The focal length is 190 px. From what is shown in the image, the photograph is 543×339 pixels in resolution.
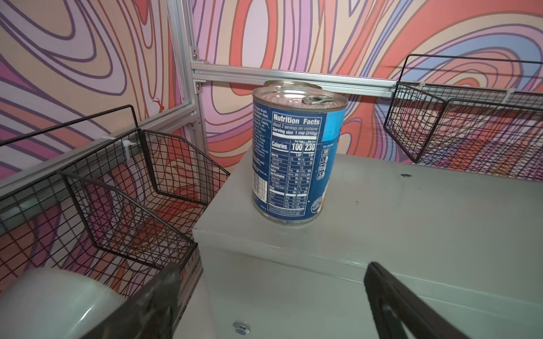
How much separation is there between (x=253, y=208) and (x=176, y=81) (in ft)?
1.185

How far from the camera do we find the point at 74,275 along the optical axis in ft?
0.481

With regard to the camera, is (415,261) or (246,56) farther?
(246,56)

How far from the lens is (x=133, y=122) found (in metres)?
0.318

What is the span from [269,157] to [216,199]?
0.096 m

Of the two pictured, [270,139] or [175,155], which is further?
[175,155]

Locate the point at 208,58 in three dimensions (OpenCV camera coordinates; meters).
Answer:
(-0.148, -0.231, 0.434)

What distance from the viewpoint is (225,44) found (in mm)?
418

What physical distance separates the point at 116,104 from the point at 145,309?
0.327m

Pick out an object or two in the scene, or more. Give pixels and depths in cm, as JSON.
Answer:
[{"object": "grey counter", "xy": [382, 223], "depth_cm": 20.5}]

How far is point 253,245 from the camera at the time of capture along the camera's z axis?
0.180 metres

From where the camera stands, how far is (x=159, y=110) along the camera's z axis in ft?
1.260

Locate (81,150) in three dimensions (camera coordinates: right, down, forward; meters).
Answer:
(-0.239, -0.017, 0.236)

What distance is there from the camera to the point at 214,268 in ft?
0.700

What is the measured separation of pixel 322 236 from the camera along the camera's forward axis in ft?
0.611

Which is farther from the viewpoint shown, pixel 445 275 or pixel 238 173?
pixel 238 173

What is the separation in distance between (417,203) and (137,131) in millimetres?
407

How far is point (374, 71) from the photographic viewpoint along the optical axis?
15.95 inches
